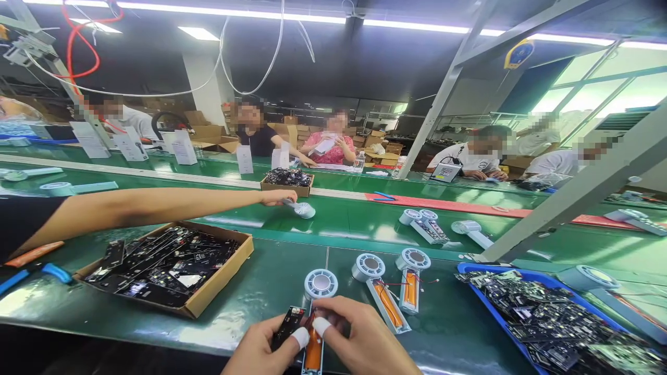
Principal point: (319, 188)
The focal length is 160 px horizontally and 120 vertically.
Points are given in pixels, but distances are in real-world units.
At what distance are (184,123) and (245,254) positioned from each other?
158.4 cm

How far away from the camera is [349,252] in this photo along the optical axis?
431 mm

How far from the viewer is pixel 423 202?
2.492 ft

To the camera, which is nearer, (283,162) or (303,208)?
(303,208)

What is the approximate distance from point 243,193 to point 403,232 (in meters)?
0.561

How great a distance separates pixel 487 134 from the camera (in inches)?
47.03

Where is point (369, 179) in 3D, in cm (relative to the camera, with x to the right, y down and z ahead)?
(35.1, -8.3, 115.8)

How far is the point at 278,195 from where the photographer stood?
50.4 centimetres

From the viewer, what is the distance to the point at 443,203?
769 mm

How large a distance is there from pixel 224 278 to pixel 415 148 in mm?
1080

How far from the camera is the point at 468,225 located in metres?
0.559

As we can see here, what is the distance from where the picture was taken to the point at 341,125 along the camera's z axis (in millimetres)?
1275

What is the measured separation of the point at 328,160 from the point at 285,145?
0.543 metres

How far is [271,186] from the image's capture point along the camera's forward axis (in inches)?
26.15

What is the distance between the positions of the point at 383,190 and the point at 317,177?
510 millimetres

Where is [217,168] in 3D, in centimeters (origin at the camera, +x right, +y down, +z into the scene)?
(-76.2, -19.0, 122.3)

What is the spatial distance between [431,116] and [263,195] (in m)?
0.950

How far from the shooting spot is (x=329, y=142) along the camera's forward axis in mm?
1035

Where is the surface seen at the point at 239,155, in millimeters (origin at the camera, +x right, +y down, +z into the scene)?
(-419, -230, 860)
